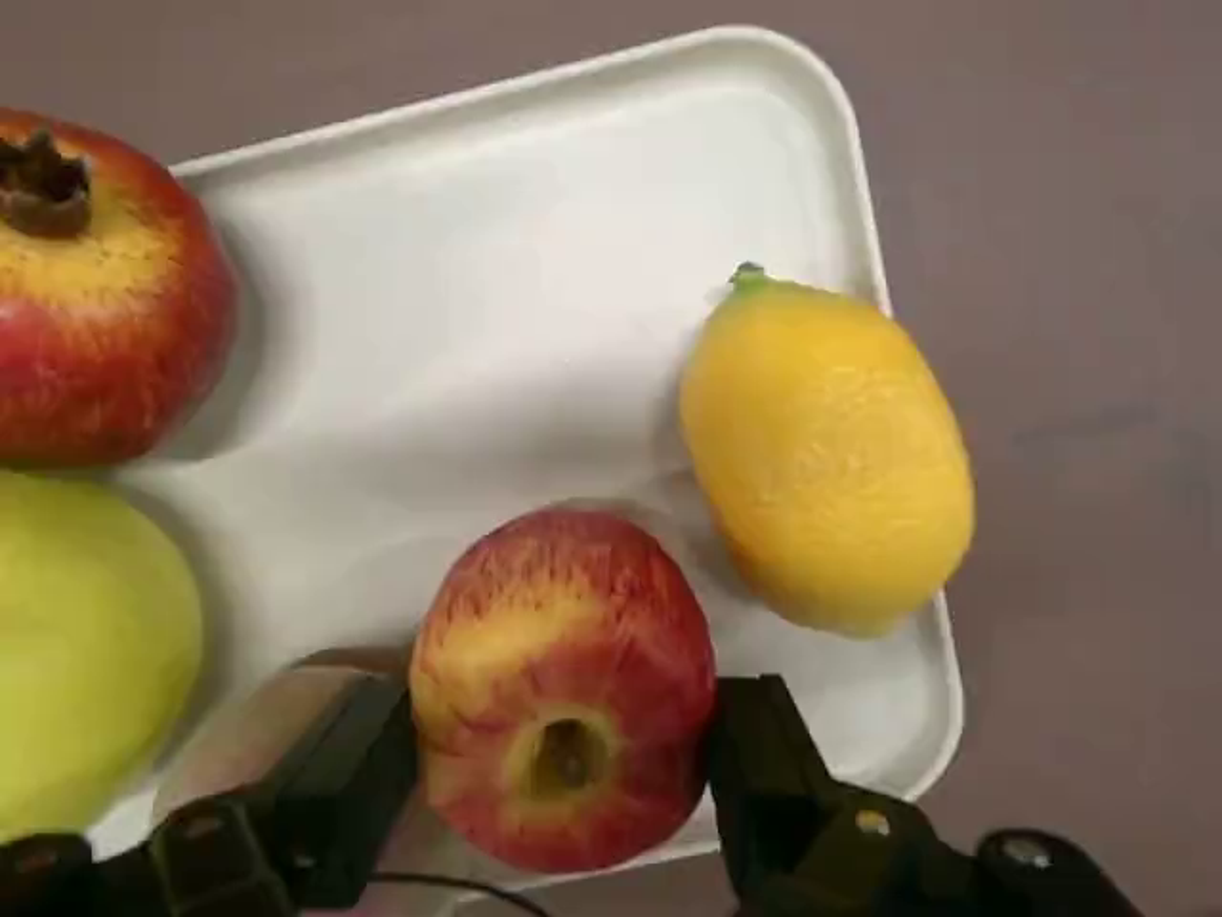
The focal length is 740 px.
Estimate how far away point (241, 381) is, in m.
0.211
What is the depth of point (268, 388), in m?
0.211
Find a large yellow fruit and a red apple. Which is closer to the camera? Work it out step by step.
Large yellow fruit: at (821, 430), depth ≈ 15.1 cm
Red apple: at (562, 673), depth ≈ 12.3 cm
Depths: 12.3 < 15.1
Answer: red apple
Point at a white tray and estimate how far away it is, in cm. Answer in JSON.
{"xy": [485, 272], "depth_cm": 20.7}
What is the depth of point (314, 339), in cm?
20.9
